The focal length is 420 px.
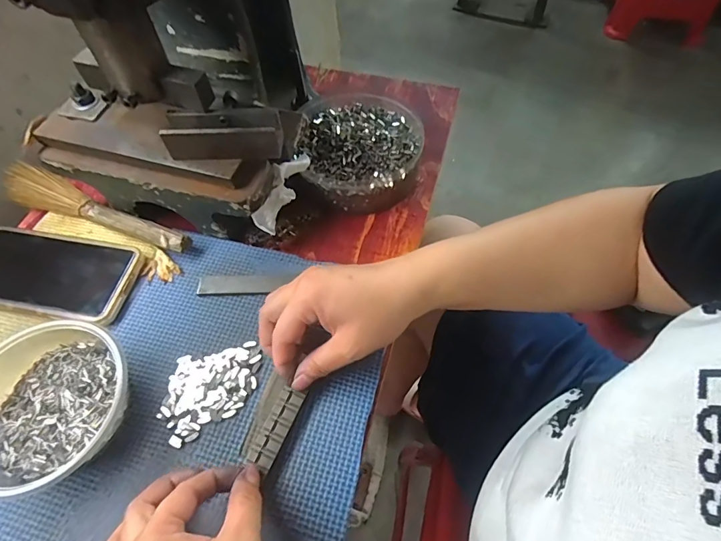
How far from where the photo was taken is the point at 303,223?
41.8 cm

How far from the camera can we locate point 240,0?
1.209 feet

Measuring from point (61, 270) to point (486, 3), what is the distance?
7.627 feet

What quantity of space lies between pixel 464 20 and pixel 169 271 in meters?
2.346

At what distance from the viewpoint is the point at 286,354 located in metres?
0.297

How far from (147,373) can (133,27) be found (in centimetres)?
25.5

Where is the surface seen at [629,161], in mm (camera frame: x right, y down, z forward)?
(1047, -423, 1642)

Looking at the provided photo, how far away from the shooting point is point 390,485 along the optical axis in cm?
98.1

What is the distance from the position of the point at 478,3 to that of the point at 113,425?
241.0 centimetres

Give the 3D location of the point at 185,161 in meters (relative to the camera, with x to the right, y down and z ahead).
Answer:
(-0.146, -0.091, 0.351)

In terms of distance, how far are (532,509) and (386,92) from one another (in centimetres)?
46.9

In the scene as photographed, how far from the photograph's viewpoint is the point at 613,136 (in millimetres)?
1629

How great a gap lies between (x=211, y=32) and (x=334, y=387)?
332mm

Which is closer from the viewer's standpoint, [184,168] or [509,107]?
[184,168]

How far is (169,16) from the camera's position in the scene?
1.260 feet

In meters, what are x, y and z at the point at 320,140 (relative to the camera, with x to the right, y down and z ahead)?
(-0.041, -0.132, 0.429)

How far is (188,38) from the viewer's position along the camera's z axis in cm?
39.6

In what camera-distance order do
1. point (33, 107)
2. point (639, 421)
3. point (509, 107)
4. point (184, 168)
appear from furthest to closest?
1. point (509, 107)
2. point (33, 107)
3. point (184, 168)
4. point (639, 421)

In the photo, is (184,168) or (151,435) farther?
(184,168)

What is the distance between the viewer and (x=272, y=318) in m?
0.312

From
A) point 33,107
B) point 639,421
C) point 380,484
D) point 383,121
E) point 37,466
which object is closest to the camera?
point 639,421

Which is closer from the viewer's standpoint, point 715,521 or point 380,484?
point 715,521

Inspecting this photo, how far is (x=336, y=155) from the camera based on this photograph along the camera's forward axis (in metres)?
0.419
